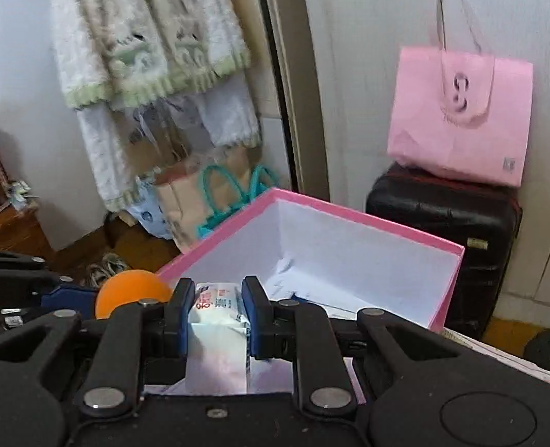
what is distance of the spot at column 177, row 88 to the camera
In cm, please. A rough figure will do. Spell it out.
Answer:
Ninety-nine centimetres
I need to know which of the spot at column 152, row 141 and the spot at column 344, row 159 is farther from the camera.
Answer:
The spot at column 152, row 141
Depth reading at the spot at column 413, row 193? In cm, please. A rough figure will do. Spell it out.
Answer:
Eighty centimetres
i need the depth for the spot at column 83, row 119
In cm, please. A rough figure will do. Spell it out.
Answer:
Ninety-three centimetres
Is the spot at column 433, row 194 set back farther from the camera than the spot at column 128, row 200?
Answer:
No
